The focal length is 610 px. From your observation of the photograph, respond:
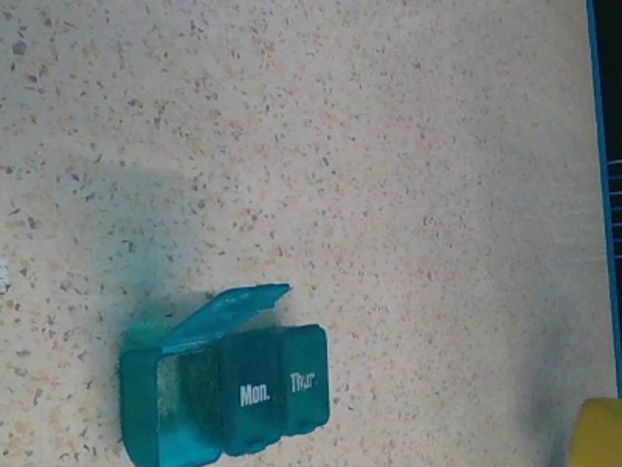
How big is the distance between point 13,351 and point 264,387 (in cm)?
8.7

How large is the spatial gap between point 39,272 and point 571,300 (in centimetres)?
50.1

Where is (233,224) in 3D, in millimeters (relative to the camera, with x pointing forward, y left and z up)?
(245, 32, 4)

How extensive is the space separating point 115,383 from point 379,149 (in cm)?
19.6

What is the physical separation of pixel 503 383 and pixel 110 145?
33.8cm

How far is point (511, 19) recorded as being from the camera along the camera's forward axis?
19.97 inches

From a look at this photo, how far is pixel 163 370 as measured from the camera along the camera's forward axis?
0.637 ft

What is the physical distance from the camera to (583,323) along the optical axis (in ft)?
1.939

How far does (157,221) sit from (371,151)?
0.486 feet

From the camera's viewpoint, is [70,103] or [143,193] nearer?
[70,103]

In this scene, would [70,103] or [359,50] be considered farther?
[359,50]

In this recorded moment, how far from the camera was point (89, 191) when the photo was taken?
0.636ft

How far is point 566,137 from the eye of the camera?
0.599 meters

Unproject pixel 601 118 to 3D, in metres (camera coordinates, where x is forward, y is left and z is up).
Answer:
(0.735, -0.342, 0.137)

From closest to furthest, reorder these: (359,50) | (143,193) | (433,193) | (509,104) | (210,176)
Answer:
1. (143,193)
2. (210,176)
3. (359,50)
4. (433,193)
5. (509,104)

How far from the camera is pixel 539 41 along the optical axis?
55.8cm

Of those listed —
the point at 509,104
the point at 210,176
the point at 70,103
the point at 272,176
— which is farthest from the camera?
the point at 509,104

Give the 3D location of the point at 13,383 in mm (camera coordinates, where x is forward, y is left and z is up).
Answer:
(171, 87, -44)

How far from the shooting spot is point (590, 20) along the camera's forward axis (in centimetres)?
75.6

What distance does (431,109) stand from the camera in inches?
15.16

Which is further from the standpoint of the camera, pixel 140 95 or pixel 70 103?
pixel 140 95

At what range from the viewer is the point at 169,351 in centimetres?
19.1

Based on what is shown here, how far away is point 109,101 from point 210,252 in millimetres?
69
